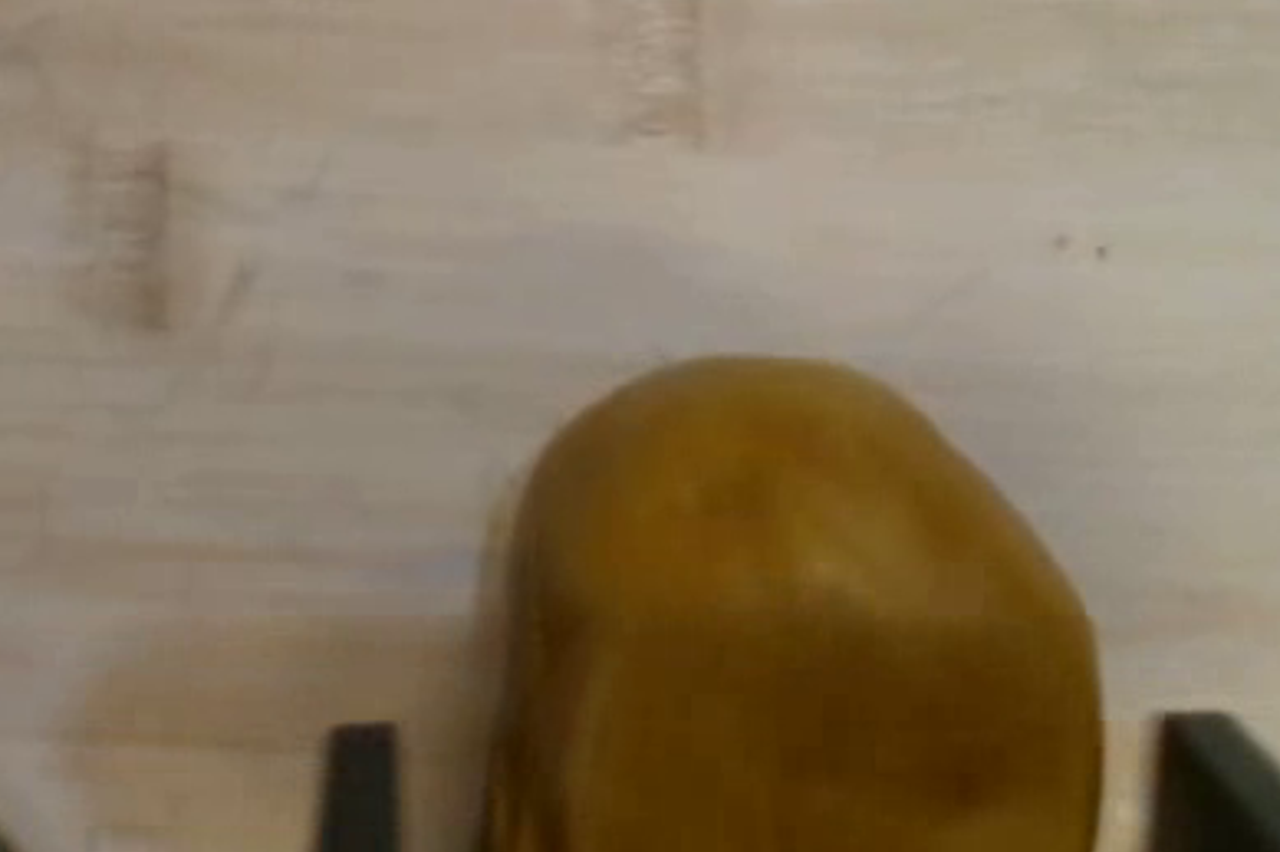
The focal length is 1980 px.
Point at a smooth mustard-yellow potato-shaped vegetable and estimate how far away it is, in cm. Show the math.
Position in the image: (784, 725)
Edge pixels: (500, 705), (1101, 782)
Span in the image = sqrt((1101 - 500)**2 + (782 - 705)**2) = 606 px
True span ~ 5.6 cm
Distance from the camera = focal length * true span / span in the image = 1980 * 5.6 / 606 = 18.3 cm
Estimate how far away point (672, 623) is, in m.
0.188
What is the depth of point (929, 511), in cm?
19.3
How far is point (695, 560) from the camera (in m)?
0.190
